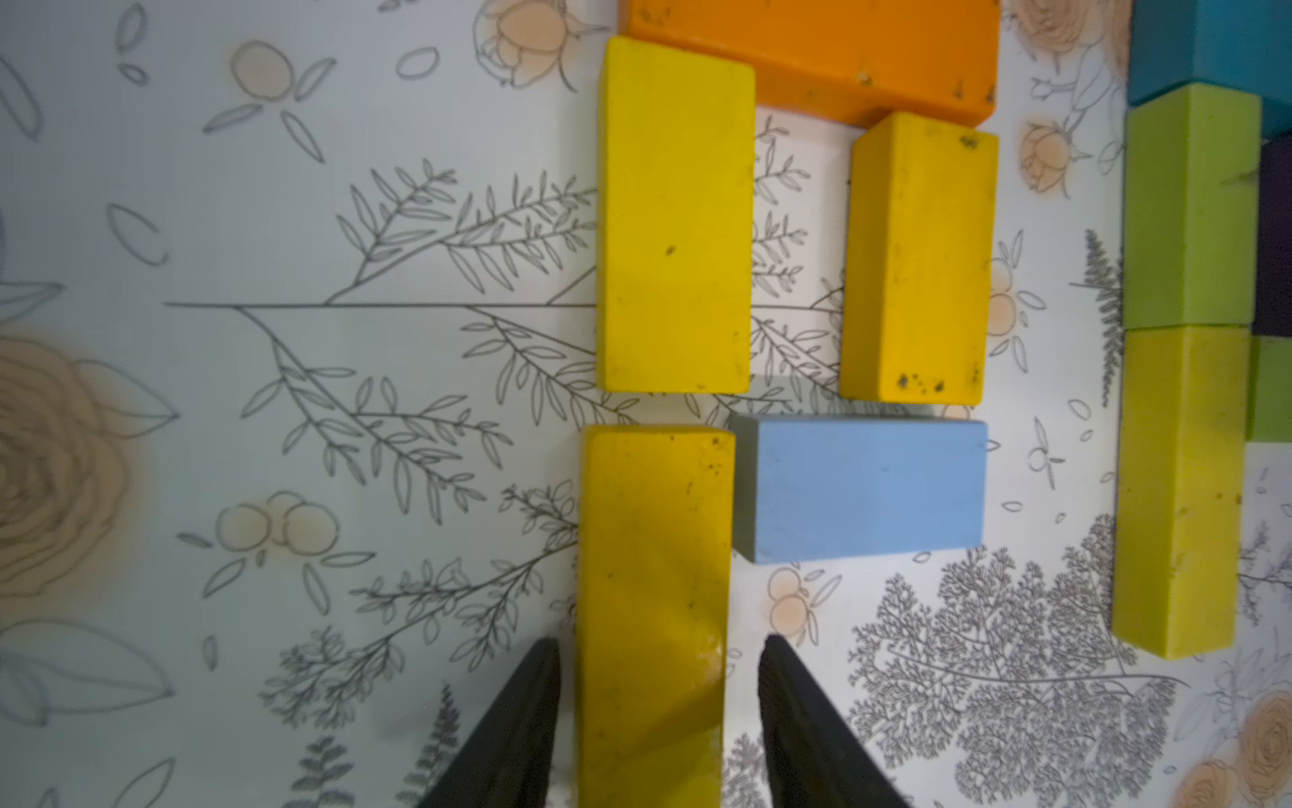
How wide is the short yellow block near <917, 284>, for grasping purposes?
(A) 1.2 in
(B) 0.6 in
(A) 1.2 in
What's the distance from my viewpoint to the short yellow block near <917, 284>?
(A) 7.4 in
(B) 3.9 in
(B) 3.9 in
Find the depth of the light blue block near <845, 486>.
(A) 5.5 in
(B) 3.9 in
(B) 3.9 in
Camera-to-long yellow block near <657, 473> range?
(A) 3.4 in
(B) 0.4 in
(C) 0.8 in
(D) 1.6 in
(A) 3.4 in
